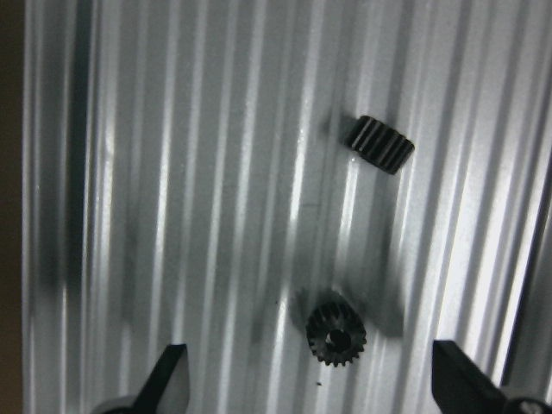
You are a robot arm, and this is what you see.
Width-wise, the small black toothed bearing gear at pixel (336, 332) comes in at 2.1 centimetres.
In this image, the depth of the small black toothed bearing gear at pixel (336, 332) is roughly 14.9 centimetres.
